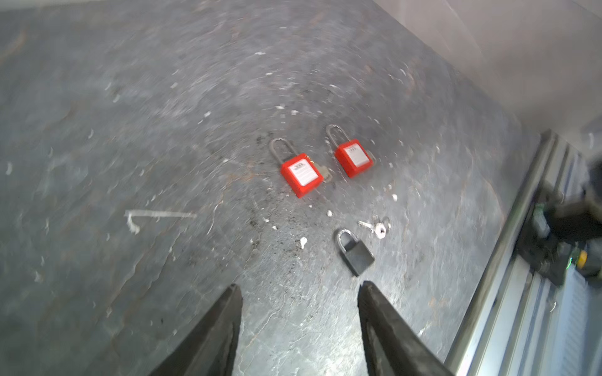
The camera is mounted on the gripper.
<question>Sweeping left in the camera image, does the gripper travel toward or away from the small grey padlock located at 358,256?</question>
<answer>Away from</answer>
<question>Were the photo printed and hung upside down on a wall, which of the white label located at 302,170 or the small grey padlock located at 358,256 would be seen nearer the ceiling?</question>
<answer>The small grey padlock</answer>
